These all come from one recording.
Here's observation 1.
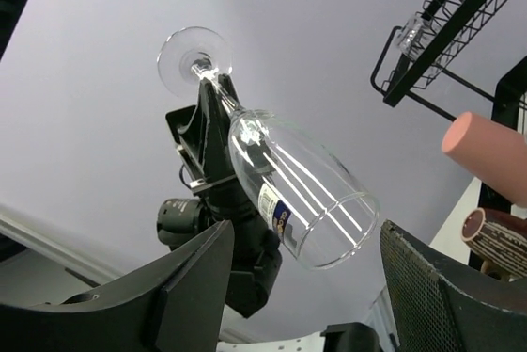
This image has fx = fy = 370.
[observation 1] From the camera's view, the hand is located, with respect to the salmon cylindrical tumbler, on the left.
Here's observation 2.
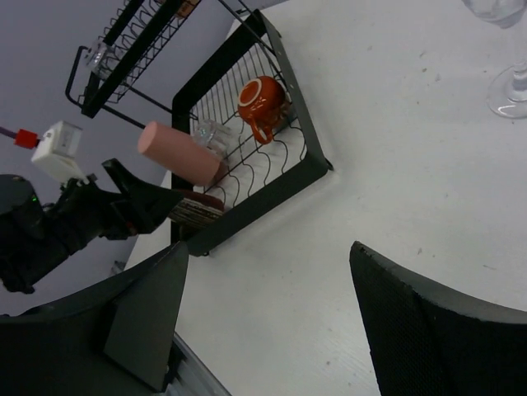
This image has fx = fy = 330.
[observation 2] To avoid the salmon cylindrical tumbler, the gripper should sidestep right.
